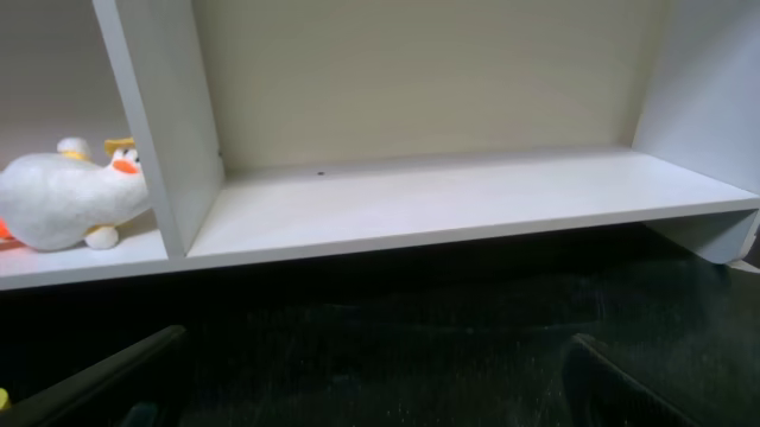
> how far forward must the claw go to be level with the white duck plush at (69, 197)
Answer in metres. Roughly is fine. Leave out the unit.
0.18
> To get my fingers lined up with the white duck plush at (69, 197), which way and how far do I move sideways in metres? Roughly is fine.
left 0.23
